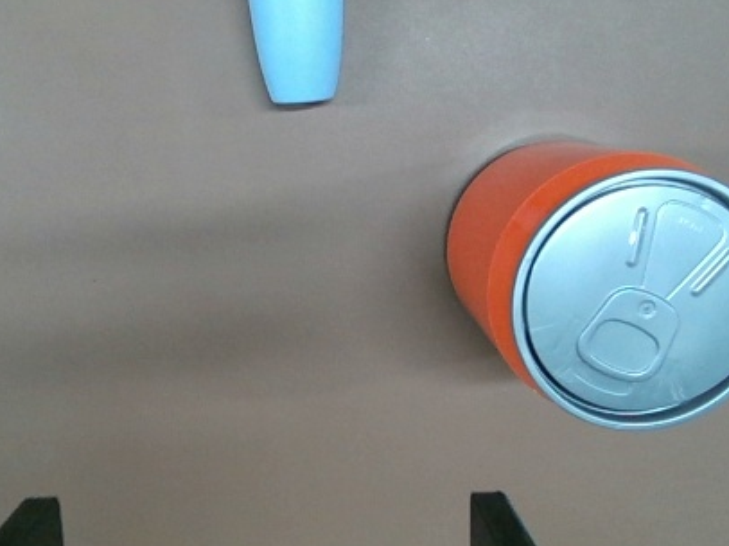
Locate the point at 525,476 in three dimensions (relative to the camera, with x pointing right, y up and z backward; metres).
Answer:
(0.154, -0.197, -0.690)

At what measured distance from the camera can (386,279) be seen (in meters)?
0.643

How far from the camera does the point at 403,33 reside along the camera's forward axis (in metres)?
0.597

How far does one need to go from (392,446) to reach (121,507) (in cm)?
27.9

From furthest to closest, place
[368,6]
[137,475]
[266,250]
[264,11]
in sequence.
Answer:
[137,475], [266,250], [368,6], [264,11]

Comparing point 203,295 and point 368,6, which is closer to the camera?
point 368,6

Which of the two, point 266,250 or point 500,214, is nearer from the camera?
point 500,214

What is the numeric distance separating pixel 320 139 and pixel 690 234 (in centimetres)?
31.3

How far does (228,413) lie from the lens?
0.667 meters

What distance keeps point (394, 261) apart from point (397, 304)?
0.041 meters

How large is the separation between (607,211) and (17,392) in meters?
0.558

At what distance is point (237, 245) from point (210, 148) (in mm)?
91

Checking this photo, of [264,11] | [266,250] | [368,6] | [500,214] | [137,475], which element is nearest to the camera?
[500,214]

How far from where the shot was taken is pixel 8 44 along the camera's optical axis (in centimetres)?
58.5

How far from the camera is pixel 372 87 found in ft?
1.990

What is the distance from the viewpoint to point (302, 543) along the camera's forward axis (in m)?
0.699

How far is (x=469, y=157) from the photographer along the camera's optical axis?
0.622m

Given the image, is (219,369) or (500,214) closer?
(500,214)

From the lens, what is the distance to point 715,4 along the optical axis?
59.9 centimetres

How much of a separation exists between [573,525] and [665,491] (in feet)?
0.306

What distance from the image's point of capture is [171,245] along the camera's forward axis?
24.80 inches

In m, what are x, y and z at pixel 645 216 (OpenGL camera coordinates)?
(0.167, 0.034, -0.427)

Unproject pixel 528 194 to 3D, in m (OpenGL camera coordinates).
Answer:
(0.107, 0.052, -0.465)
